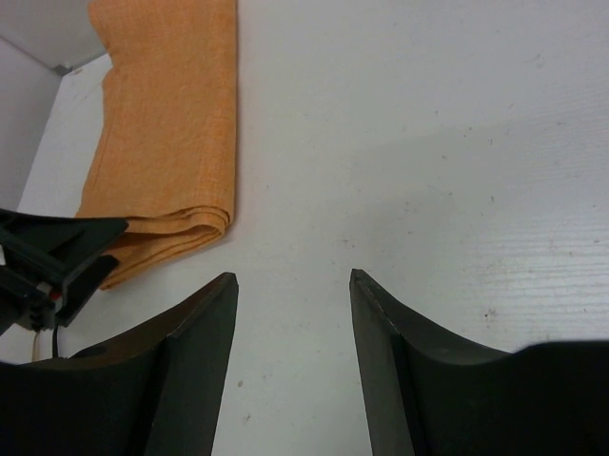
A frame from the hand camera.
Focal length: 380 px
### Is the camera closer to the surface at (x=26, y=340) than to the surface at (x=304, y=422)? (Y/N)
N

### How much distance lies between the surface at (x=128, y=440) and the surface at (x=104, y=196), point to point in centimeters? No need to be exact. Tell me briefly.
approx 45 cm

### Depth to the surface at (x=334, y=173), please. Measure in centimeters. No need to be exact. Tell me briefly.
Estimated at 33 cm.

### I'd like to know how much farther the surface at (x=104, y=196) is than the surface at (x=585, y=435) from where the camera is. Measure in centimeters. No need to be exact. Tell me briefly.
Roughly 43 cm farther from the camera.

